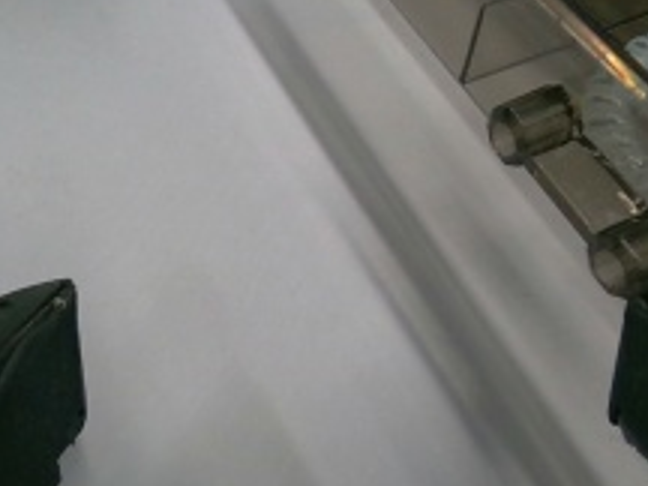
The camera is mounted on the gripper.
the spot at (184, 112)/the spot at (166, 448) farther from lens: spot at (184, 112)
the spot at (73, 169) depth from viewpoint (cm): 14.9
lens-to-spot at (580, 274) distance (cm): 14.6
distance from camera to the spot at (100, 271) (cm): 13.5
